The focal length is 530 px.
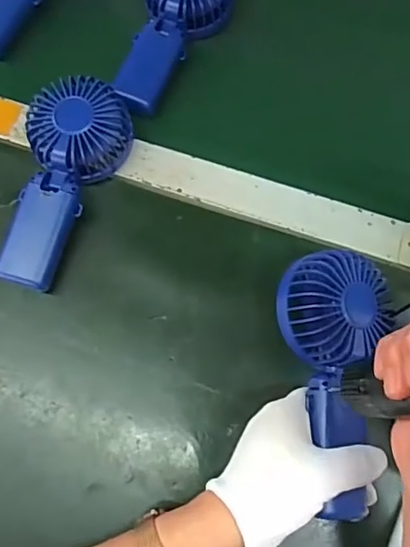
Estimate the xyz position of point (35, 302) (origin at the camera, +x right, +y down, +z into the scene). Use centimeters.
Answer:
(-13.6, 2.3, 42.9)

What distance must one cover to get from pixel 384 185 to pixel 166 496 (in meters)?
0.450

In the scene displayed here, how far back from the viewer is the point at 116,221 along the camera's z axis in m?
0.457

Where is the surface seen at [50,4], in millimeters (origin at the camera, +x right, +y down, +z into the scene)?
(-153, -265, 511)

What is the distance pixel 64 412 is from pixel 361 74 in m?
0.505

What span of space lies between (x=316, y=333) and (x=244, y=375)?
7.6 cm

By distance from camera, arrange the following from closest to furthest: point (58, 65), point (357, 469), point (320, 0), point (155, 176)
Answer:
point (357, 469) < point (155, 176) < point (58, 65) < point (320, 0)

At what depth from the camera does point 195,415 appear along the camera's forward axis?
1.361 ft

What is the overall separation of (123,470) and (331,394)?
0.162 meters

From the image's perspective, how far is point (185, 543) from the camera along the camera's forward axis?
31.9 centimetres

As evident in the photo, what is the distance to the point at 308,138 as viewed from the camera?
0.656 metres

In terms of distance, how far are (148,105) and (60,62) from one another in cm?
12.6

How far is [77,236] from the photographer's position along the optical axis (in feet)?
1.473

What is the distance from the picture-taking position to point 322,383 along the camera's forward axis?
37.4 cm

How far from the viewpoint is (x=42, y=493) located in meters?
0.397

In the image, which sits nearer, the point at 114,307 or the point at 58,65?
the point at 114,307

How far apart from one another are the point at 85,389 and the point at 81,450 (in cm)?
4.4

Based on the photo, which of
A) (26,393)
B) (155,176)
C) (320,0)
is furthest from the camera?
(320,0)

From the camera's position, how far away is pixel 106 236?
17.81 inches

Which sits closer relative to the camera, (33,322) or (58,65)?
(33,322)

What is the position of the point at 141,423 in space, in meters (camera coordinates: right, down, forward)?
(-0.048, 0.114, 0.412)

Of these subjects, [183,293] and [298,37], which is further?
[298,37]

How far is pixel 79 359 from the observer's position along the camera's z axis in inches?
16.64
